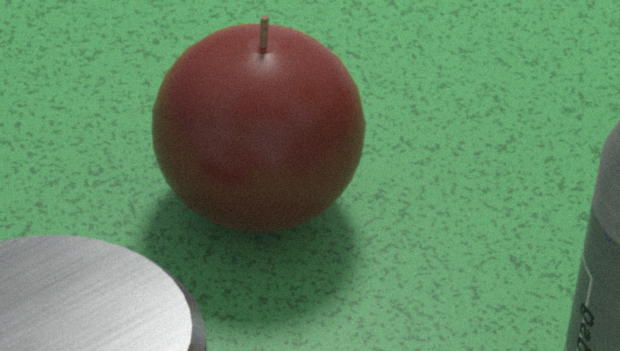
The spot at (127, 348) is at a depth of 522 mm.
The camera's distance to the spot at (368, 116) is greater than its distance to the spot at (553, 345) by 88 mm.
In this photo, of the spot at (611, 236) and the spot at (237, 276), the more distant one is the spot at (237, 276).
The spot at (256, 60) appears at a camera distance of 589 mm.
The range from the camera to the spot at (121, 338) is 525 mm.
